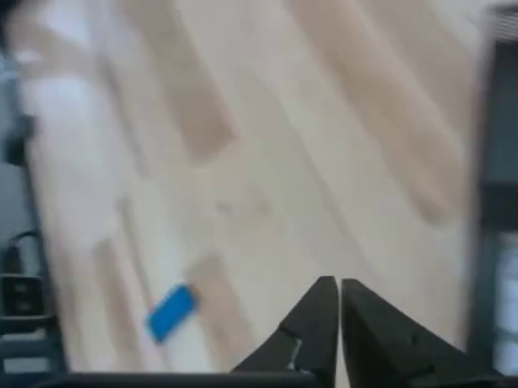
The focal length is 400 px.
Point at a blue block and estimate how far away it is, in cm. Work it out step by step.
Location: (171, 312)
Endpoints: (150, 333), (193, 288)
Size in pixels = √((193 - 150)² + (333 - 288)²) = 62 px
Real size ≈ 5.1 cm
Depth = focal length × real size / size in pixels = 400 × 5.1 / 62 = 32.9 cm
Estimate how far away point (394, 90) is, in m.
0.269
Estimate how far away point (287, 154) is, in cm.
29.6
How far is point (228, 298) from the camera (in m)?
0.292
